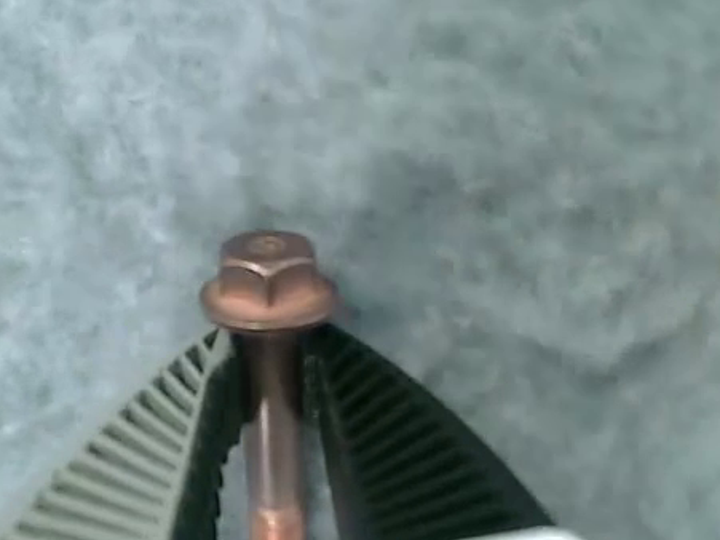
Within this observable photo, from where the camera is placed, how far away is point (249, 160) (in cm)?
11.3

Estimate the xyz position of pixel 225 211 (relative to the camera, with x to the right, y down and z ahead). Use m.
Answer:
(-0.022, -0.009, 0.115)

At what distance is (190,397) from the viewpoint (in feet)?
0.34

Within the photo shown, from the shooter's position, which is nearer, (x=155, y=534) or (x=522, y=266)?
(x=155, y=534)

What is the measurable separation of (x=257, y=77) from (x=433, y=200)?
3.5cm

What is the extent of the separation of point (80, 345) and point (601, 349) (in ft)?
0.29

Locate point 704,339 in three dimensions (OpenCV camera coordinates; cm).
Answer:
(6.1, 1.2, 13.1)

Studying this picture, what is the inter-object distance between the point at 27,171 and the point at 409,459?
2.84 inches

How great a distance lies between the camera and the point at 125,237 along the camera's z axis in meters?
0.12

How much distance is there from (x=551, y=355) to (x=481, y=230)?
0.03m

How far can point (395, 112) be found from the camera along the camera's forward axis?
0.379ft

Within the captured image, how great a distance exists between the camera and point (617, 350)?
0.13 meters

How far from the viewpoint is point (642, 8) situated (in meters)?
0.12

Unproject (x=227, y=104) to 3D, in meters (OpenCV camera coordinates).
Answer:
(-0.021, -0.026, 0.110)

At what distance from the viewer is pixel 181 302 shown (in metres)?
0.12

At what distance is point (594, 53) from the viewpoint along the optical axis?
0.382ft

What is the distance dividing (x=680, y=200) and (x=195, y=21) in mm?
84

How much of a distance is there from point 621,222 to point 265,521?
78 millimetres

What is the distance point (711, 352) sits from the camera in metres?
0.13

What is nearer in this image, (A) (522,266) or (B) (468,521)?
(B) (468,521)
